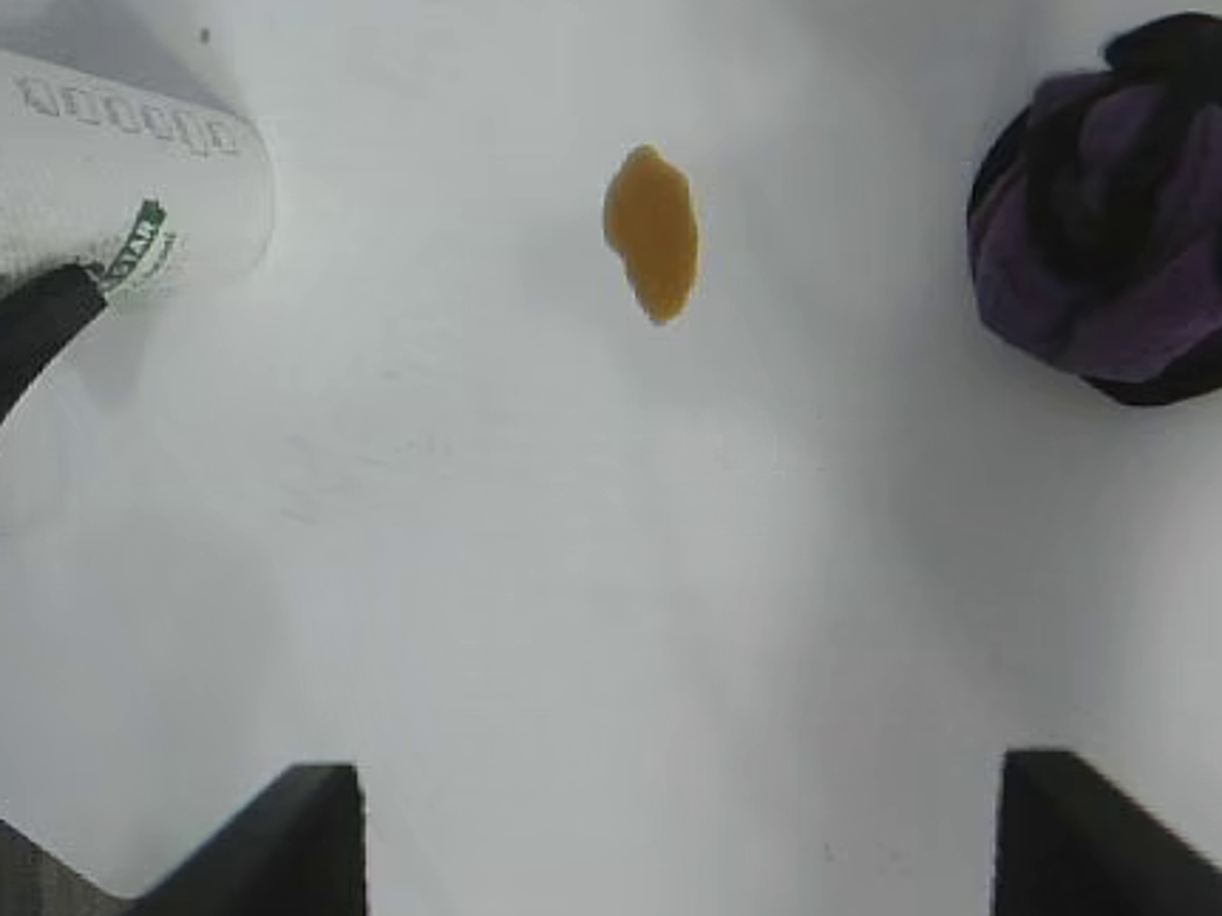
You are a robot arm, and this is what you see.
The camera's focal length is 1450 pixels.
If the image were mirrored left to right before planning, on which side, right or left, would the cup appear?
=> Right
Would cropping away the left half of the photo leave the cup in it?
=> No
